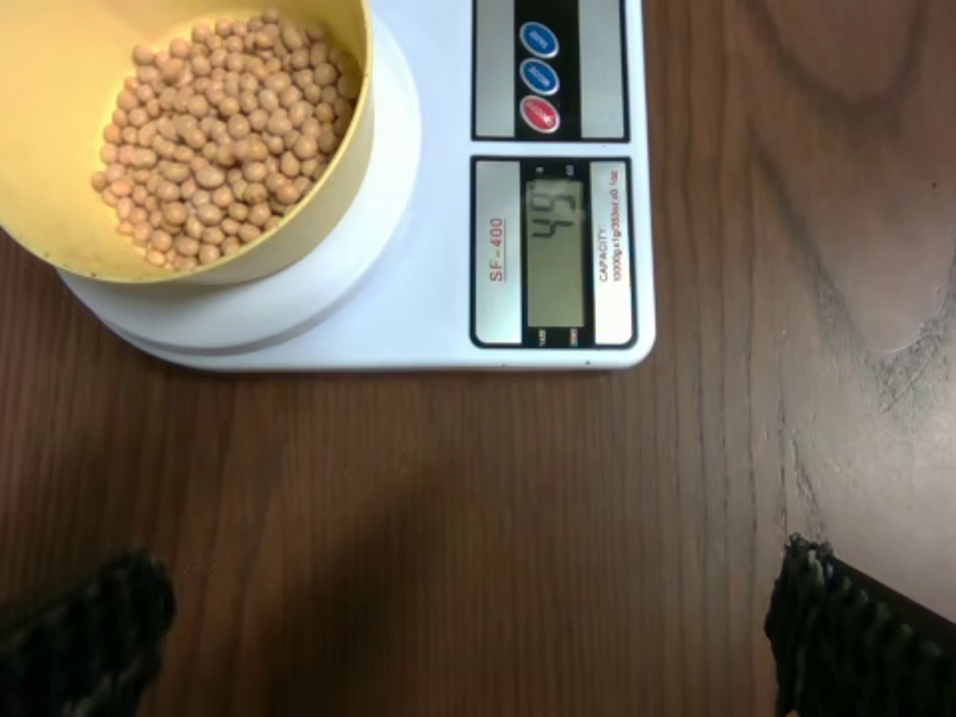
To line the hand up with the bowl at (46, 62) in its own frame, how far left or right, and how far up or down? left 130 mm, then up 68 mm
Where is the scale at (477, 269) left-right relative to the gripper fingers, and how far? right 1 mm
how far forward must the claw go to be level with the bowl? around 144 mm
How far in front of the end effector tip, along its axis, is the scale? around 136 mm
